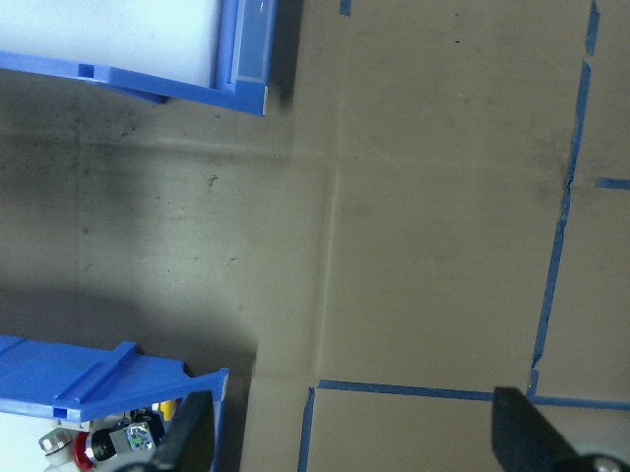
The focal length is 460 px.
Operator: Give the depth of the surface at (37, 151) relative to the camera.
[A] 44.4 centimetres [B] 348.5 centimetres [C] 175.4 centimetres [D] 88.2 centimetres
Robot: [A] 44.4 centimetres
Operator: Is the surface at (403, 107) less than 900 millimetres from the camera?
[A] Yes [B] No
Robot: [A] Yes
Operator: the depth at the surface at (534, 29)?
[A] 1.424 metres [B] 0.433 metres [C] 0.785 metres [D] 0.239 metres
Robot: [B] 0.433 metres
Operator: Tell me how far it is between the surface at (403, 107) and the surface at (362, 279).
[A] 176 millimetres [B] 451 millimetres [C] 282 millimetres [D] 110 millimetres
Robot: [A] 176 millimetres
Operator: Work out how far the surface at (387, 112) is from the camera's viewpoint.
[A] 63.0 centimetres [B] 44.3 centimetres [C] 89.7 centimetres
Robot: [B] 44.3 centimetres
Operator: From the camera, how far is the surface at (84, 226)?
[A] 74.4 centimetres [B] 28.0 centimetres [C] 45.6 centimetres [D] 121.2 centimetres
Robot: [C] 45.6 centimetres
